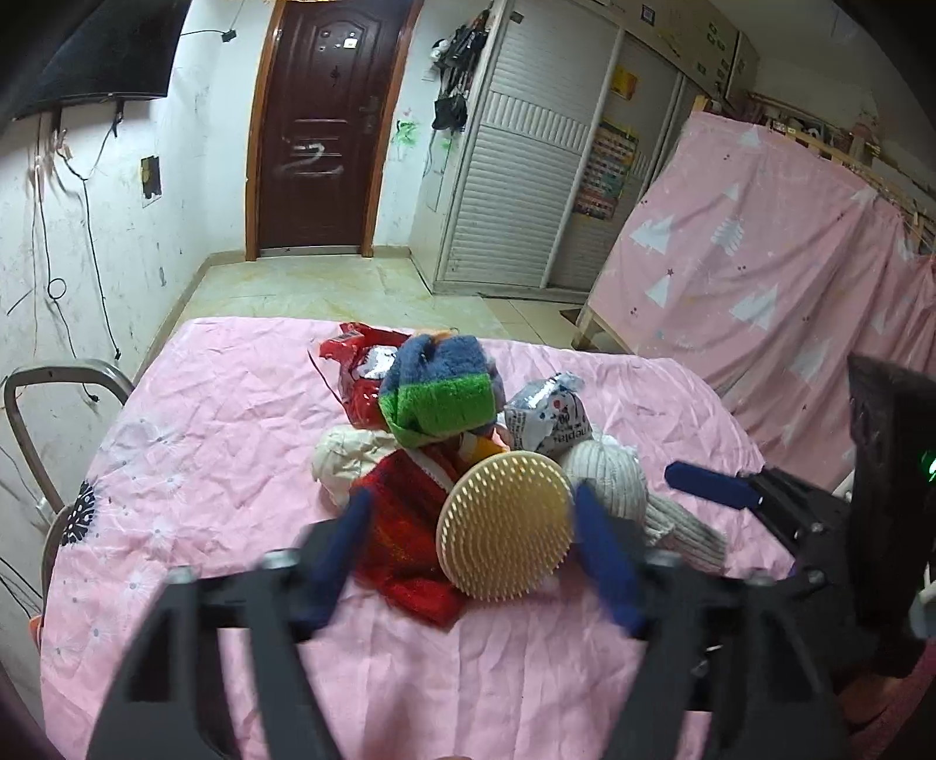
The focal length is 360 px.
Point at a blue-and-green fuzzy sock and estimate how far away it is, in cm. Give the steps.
Position in the image: (439, 398)
Opposite edges: (426, 333), (450, 437)
Apparent span = √((450 - 426)² + (437 - 333)²) = 107 px
Actual span ≈ 4.7 cm
Distance = focal length × actual span / apparent span = 360 × 4.7 / 107 = 15.8 cm
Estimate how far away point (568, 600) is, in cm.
16.1
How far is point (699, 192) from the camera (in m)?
1.17
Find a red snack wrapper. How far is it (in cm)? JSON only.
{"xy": [360, 375], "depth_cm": 18.7}
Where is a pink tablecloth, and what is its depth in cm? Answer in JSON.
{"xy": [205, 439], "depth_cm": 17.7}
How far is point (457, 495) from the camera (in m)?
0.13
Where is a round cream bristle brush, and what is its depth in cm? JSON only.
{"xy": [506, 527], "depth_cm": 13.3}
